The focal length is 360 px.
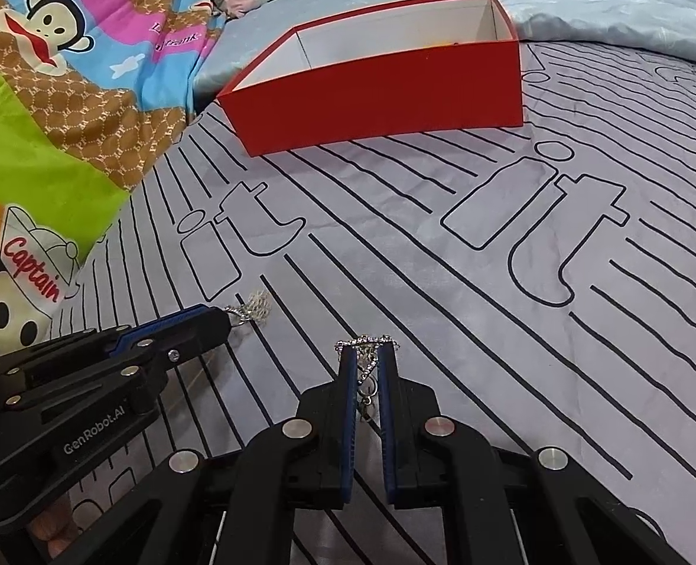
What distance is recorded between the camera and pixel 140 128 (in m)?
0.450

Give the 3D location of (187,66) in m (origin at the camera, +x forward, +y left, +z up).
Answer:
(0.458, 0.256, 0.331)

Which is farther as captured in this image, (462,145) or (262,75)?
(262,75)

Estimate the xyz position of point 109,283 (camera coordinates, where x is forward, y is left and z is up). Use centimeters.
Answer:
(26.4, 20.3, -0.3)

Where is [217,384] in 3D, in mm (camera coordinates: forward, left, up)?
(178, 68, -53)

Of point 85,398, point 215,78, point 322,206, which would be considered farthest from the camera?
point 215,78

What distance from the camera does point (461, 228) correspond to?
0.183 meters

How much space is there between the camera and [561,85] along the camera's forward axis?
23.2cm

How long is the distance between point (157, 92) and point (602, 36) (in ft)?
1.955

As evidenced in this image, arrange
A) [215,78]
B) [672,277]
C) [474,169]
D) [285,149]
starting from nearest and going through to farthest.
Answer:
[672,277]
[474,169]
[285,149]
[215,78]

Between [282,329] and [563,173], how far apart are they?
0.182 meters

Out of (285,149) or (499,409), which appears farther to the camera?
(285,149)

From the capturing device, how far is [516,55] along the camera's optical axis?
0.176 metres

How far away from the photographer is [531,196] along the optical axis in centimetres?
18.0

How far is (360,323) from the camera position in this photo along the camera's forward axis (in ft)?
0.567

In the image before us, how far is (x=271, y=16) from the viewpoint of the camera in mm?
570

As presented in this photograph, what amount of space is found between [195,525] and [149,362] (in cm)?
8.1

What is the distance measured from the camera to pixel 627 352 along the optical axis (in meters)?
0.118

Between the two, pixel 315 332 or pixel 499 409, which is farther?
pixel 315 332

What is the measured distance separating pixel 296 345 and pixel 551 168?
0.175 meters

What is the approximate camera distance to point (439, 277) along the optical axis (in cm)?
17.2

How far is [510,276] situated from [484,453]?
4.40 inches

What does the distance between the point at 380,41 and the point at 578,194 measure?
0.973ft
